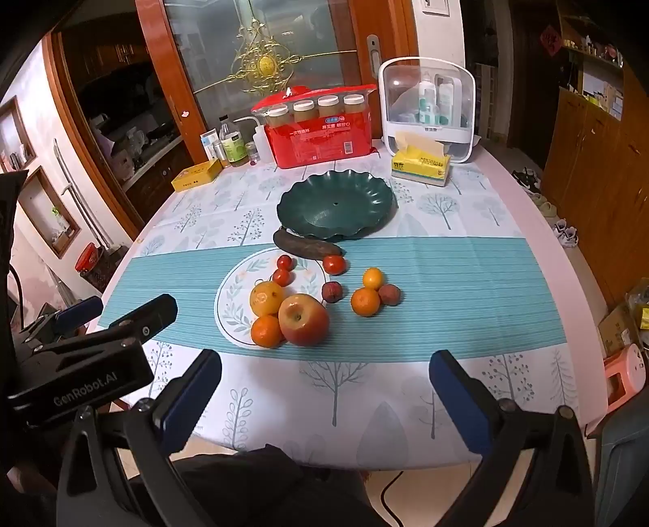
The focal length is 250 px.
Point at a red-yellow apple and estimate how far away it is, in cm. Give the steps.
Pixel: (303, 319)
Edge pixels: (303, 293), (303, 345)
Apparent span = 345 - 293 = 52 px
Physical span ~ 6.7 cm
Distance from the camera = focal length * physical span / apparent span = 250 * 6.7 / 52 = 32.2 cm
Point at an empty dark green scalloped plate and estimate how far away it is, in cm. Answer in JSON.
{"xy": [365, 219], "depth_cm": 45.5}
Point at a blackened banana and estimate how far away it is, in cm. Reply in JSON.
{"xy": [306, 245], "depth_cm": 41.6}
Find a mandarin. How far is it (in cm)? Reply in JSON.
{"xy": [267, 331], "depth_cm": 32.1}
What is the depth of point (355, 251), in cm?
42.7
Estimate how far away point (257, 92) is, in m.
0.66
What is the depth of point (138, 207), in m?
1.24
